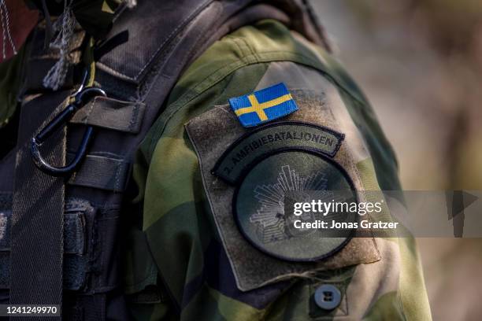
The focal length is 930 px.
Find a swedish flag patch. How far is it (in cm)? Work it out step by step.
Pixel: (263, 105)
Opposite edges: (235, 112), (292, 98)
Size in the image = √((292 - 235)² + (112 - 98)²) = 59 px
Actual size ≈ 3.9 cm
Depth = focal length · actual size / size in the image = 930 · 3.9 / 59 = 61.5 cm
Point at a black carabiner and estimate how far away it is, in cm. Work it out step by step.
Pixel: (57, 125)
Opposite edges: (43, 171), (91, 87)
Size in the image = √((91 - 43)² + (171 - 87)²) = 97 px
Actual size ≈ 6.8 cm
Depth = focal length · actual size / size in the image = 930 · 6.8 / 97 = 65.2 cm
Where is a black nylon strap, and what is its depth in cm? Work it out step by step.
Pixel: (38, 211)
Opposite edges: (31, 319), (42, 96)
Size in the image = √((42 - 31)² + (319 - 96)²) = 223 px
Actual size ≈ 15.5 cm
Depth = focal length · actual size / size in the image = 930 · 15.5 / 223 = 64.6 cm
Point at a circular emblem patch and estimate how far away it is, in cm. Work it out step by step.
Pixel: (285, 197)
Opposite edges: (235, 198), (356, 215)
Size in the image = √((356 - 235)² + (215 - 198)²) = 122 px
Actual size ≈ 7.8 cm
Depth = focal length · actual size / size in the image = 930 · 7.8 / 122 = 59.5 cm
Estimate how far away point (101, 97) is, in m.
0.656
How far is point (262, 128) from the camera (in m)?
0.605
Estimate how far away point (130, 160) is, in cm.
64.4
